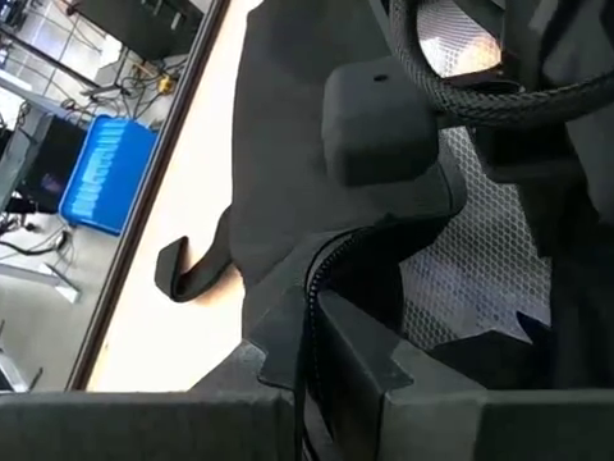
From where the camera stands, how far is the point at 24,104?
7.492ft

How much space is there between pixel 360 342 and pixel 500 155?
0.351 ft

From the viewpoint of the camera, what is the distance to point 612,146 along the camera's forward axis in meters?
0.112

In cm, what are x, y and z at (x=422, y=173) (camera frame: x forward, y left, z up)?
(14.9, -4.0, 2.0)

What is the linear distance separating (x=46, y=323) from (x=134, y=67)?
6.151 feet

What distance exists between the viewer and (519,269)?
23.5cm

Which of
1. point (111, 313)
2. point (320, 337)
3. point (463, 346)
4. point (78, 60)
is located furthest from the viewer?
point (78, 60)

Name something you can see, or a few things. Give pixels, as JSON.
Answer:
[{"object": "braided black cable", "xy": [526, 95]}]

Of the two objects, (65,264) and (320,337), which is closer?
(320,337)

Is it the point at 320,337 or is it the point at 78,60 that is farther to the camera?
the point at 78,60

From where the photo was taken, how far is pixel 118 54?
2887 millimetres

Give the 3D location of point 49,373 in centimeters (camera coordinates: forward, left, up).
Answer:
(237.7, 157.1, -87.0)

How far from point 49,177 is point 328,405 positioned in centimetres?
275.2

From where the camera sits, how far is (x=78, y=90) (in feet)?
10.115

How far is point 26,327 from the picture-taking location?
2799 mm

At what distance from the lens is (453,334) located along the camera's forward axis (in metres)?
0.245

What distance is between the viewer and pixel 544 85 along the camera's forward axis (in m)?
0.132

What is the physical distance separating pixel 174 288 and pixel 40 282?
2.744m
